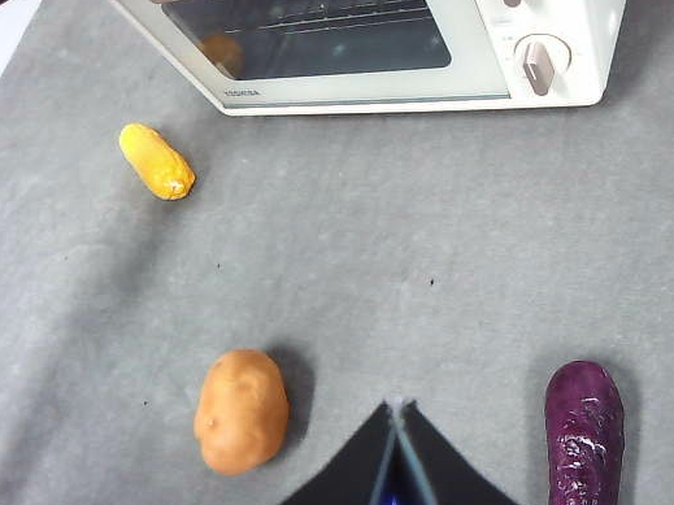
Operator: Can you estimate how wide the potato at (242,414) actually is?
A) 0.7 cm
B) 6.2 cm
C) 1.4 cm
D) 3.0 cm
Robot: B) 6.2 cm
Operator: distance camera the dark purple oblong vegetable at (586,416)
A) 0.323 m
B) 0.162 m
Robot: A) 0.323 m
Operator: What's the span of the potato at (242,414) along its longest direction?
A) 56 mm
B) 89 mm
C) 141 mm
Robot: B) 89 mm
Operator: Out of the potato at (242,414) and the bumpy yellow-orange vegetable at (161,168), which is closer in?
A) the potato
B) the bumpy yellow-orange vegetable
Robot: A) the potato
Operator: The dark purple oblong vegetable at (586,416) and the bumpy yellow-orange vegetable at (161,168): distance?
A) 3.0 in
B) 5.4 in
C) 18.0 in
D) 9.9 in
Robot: C) 18.0 in
